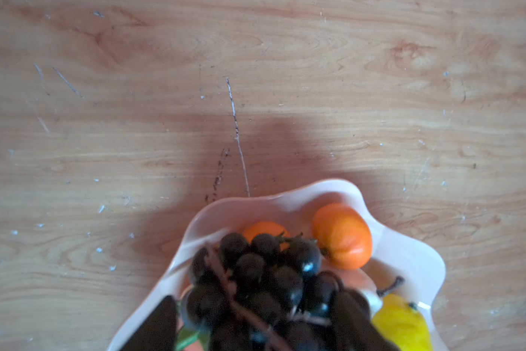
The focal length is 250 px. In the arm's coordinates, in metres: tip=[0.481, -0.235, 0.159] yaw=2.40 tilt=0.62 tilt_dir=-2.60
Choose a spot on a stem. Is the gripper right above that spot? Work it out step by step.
Stem: at (399, 280)
Spot straight below the gripper: (221, 244)
Offset right in the image ≈ 0.140 m
Offset up in the image ≈ -0.024 m
Image right, in the arm's axes = (cos(yaw), sin(yaw)) = (cos(2.40), sin(2.40)) = (-0.737, 0.675)
Image up, in the arm's axes = (-sin(yaw), cos(yaw)) = (-0.675, -0.737)
Move = offset right × image right + offset up × image up = 0.140 × (-0.737, 0.675) + (-0.024) × (-0.675, -0.737) = (-0.087, 0.112) m
Target = tip + move = (0.481, -0.235) + (-0.087, 0.112) = (0.394, -0.123) m
Length of the move = √((-0.087)² + 0.112²) = 0.142 m
Lined up (within 0.02 m)? 0.142 ≥ 0.02, so no
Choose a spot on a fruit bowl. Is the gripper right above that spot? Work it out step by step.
Fruit bowl: at (404, 255)
Spot straight below the gripper: (221, 244)
Offset right in the image ≈ 0.140 m
Offset up in the image ≈ -0.005 m
Image right, in the arm's axes = (cos(yaw), sin(yaw)) = (cos(2.40), sin(2.40)) = (-0.737, 0.675)
Image up, in the arm's axes = (-sin(yaw), cos(yaw)) = (-0.675, -0.737)
Move = offset right × image right + offset up × image up = 0.140 × (-0.737, 0.675) + (-0.005) × (-0.675, -0.737) = (-0.100, 0.098) m
Target = tip + move = (0.481, -0.235) + (-0.100, 0.098) = (0.381, -0.137) m
Length of the move = √((-0.100)² + 0.098²) = 0.140 m
Lined up (within 0.02 m)? 0.140 ≥ 0.02, so no
